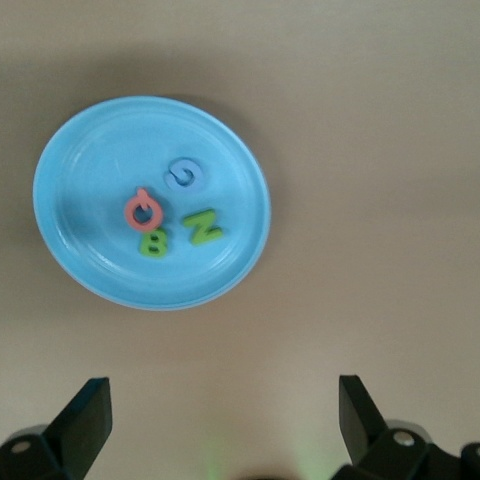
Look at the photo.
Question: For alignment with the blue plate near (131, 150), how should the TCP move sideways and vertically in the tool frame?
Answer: 8.7 cm to the left / 11.7 cm up

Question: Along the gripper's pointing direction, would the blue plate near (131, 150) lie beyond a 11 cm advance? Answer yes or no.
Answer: Yes

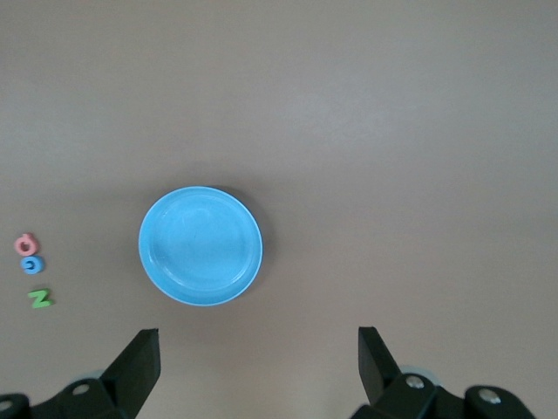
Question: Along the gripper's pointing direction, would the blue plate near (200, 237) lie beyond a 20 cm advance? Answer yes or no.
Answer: Yes

